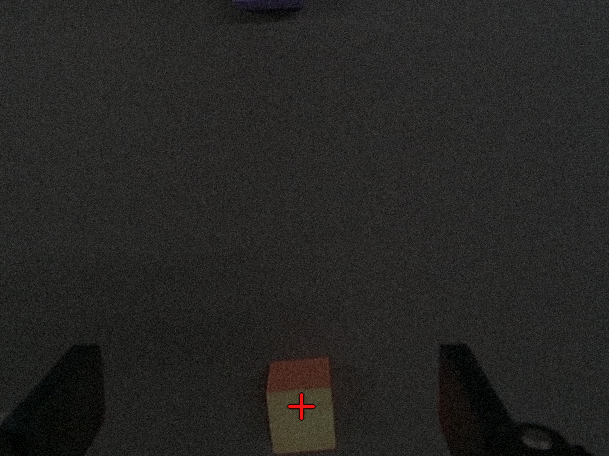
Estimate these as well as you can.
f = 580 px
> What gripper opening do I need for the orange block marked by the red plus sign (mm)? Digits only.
63
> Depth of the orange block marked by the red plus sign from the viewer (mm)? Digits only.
540
